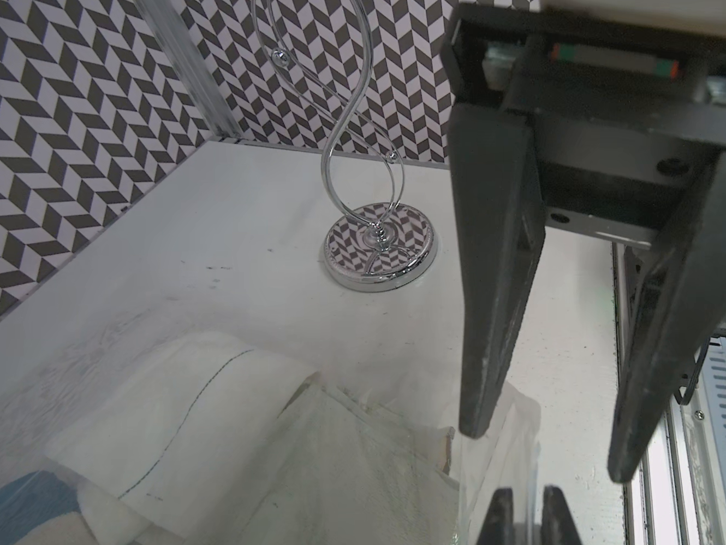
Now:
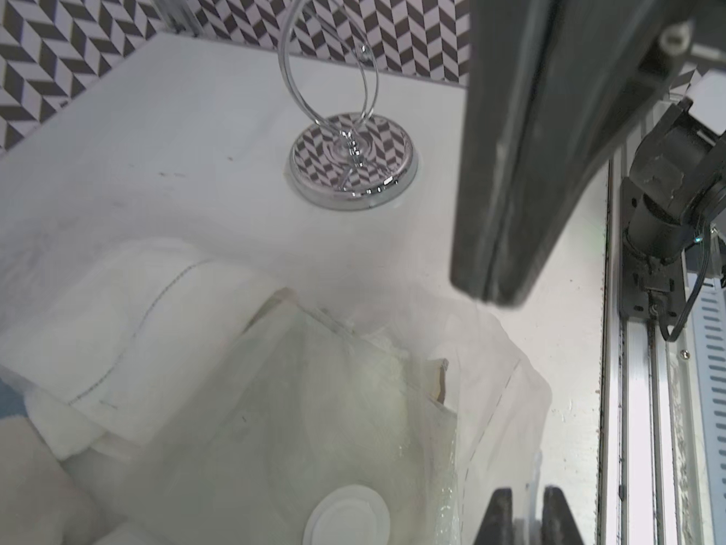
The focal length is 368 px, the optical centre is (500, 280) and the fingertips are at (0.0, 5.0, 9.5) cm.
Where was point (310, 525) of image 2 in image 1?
out of view
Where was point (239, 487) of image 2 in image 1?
out of view
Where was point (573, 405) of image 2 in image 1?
[595, 471]
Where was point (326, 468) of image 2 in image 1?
out of view
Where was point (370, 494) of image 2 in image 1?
out of view
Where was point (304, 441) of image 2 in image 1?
[325, 523]
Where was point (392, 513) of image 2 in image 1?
out of view
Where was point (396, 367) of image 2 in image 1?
[405, 439]
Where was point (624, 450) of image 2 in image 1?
[648, 516]
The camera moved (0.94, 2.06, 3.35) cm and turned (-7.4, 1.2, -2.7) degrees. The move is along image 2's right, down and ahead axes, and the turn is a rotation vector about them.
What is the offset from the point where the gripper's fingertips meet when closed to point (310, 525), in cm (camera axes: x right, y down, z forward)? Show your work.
Same point in image 1: out of view, so can't triangulate
Estimated depth ≈ 26.1 cm
Right of the camera ≈ -13.6 cm
Down from the camera ≈ 16.3 cm
From the fingertips = (right, down, depth) - fingertips = (-13.6, 16.3, 26.1) - (0.0, 5.0, 9.5) = (-13.6, 11.3, 16.6) cm
Would the fingertips close on that exact spot? no
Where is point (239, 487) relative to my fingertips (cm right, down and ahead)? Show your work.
Same point in image 1: out of view, so can't triangulate
Estimated depth ≈ 26.3 cm
Right of the camera ≈ -18.8 cm
Down from the camera ≈ 13.9 cm
From the fingertips = (right, down, depth) - fingertips = (-18.8, 13.9, 26.3) - (0.0, 5.0, 9.5) = (-18.8, 8.9, 16.8) cm
Would the fingertips close on that exact spot? no
